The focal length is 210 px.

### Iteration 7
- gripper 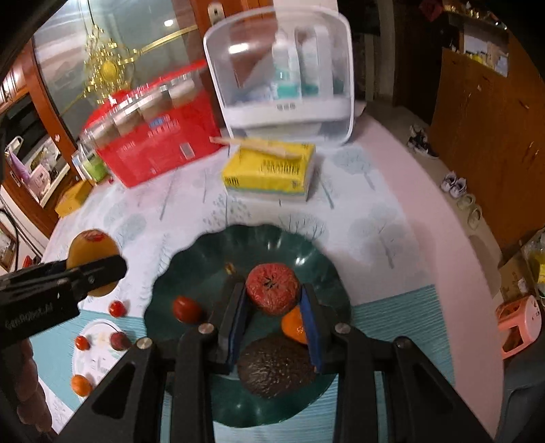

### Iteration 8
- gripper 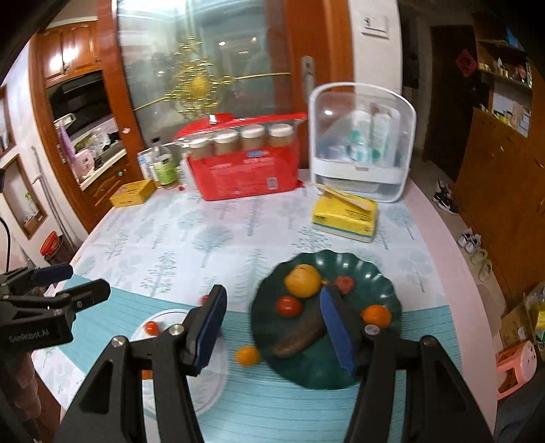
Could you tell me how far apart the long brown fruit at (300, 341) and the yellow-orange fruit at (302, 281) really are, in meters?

Best guess: 0.091 m.

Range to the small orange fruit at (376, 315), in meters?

It's about 0.250 m away.

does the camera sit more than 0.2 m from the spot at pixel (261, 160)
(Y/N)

Y

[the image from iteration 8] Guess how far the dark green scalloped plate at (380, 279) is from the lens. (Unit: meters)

0.315 m from the camera.

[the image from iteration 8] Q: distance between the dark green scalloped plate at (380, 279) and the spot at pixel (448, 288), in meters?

It's about 0.169 m.

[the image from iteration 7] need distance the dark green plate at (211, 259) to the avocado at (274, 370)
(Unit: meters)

About 0.165 m, straight-line.

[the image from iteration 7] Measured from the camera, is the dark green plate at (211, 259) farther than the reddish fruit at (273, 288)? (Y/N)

Y

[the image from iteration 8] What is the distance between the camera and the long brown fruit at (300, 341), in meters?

Estimated at 0.249 m.

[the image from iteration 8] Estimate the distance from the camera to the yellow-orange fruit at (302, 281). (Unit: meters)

The yellow-orange fruit at (302, 281) sits about 0.305 m away.

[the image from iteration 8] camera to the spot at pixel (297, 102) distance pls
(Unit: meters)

It's 0.538 m away.

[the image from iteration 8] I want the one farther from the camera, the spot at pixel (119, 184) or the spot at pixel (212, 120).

The spot at pixel (119, 184) is the farther one.

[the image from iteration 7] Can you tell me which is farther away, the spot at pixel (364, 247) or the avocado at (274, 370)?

It would be the spot at pixel (364, 247).

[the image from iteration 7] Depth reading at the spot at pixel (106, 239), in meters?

Roughly 0.121 m from the viewpoint.

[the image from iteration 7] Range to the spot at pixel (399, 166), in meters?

0.328 m.

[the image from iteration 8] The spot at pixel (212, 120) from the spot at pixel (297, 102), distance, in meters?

That's roughly 0.270 m.

